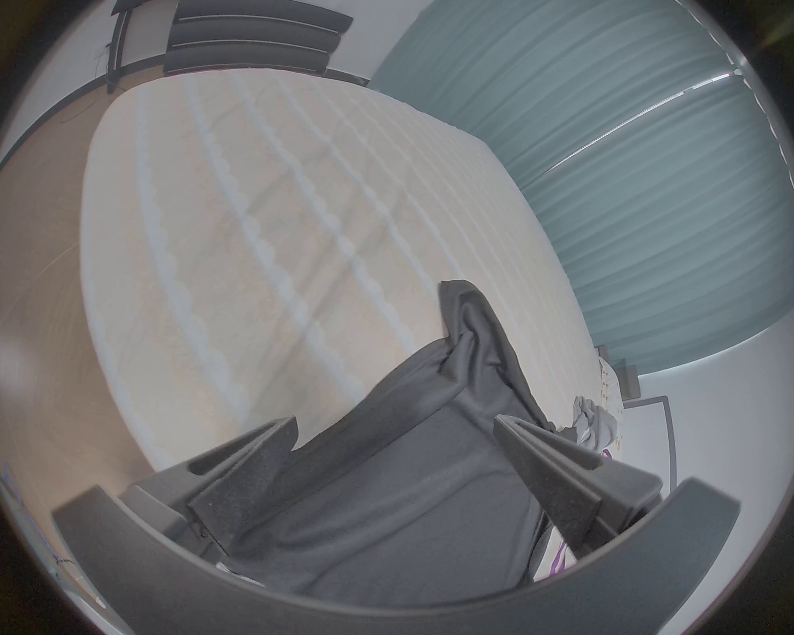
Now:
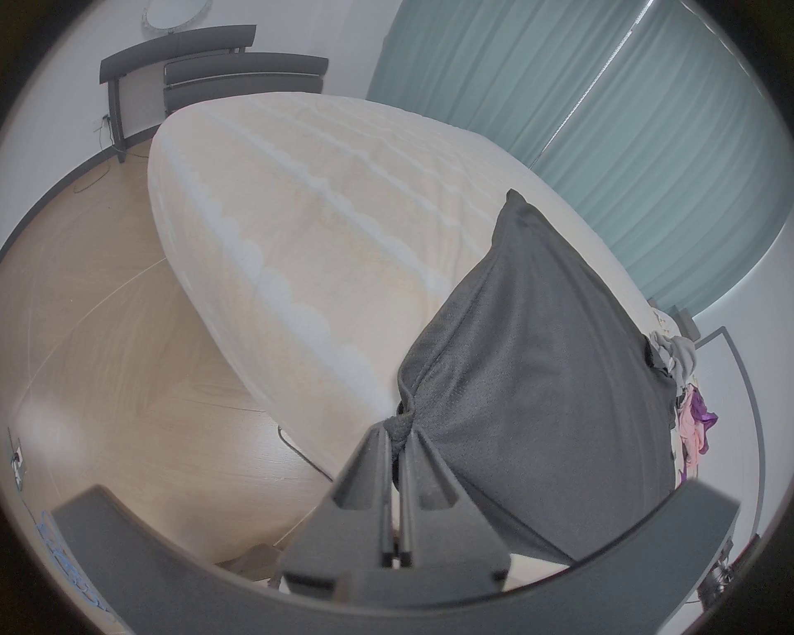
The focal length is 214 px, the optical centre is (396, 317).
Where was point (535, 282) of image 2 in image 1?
[382, 395]
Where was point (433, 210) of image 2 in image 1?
[288, 297]
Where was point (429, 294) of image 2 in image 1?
[231, 418]
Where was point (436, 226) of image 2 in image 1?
[277, 326]
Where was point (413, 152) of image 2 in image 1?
[330, 184]
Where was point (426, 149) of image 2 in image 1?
[358, 174]
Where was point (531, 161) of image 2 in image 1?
[526, 181]
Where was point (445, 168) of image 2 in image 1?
[361, 210]
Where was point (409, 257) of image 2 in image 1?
[225, 377]
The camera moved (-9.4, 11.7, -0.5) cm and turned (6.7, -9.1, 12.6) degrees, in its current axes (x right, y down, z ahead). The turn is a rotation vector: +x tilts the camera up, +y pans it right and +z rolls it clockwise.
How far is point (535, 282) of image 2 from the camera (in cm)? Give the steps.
In image 1: (382, 395)
Lens distortion: too large to triangulate
Depth ≈ 17.3 cm
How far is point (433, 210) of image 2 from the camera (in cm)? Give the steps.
In image 1: (288, 297)
Lens distortion: too large to triangulate
Depth ≈ 17.9 cm
